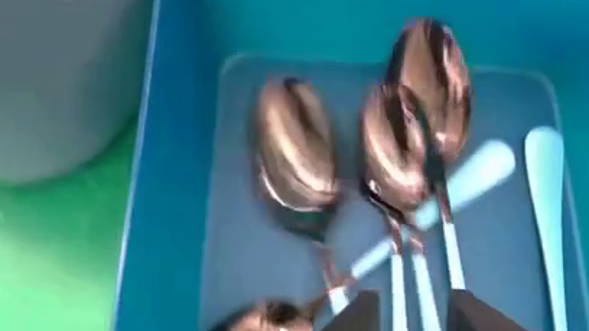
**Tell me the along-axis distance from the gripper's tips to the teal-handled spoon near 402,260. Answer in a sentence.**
Only counting the approach direction, the teal-handled spoon near 402,260 is forward of the fingertip plane by 9.0 cm.

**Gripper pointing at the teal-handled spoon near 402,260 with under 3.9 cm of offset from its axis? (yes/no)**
Yes

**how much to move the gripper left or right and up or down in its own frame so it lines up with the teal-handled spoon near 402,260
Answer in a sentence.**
Aligning the claw with the teal-handled spoon near 402,260 in the gripper's frame takes 0.6 cm right and 2.6 cm down.

